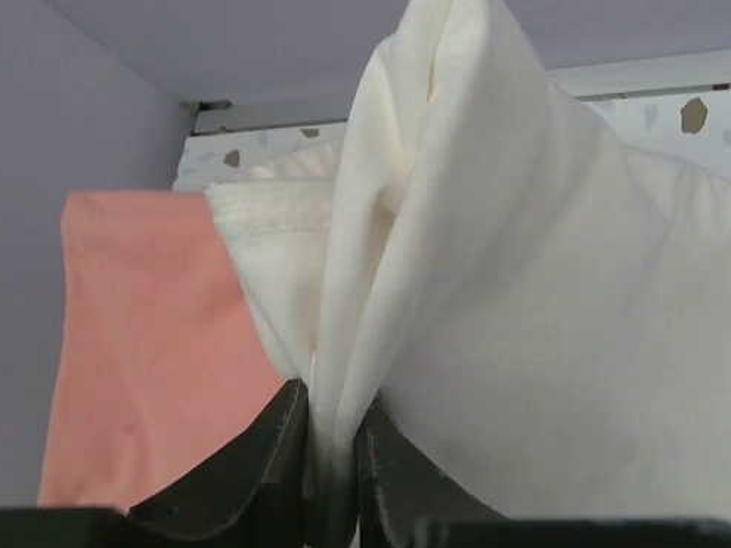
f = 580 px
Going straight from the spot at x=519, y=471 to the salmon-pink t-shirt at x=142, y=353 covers 23 centimeters.
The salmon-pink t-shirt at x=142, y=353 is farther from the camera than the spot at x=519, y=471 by 14 centimeters.
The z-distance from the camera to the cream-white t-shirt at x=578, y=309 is 20 centimeters.
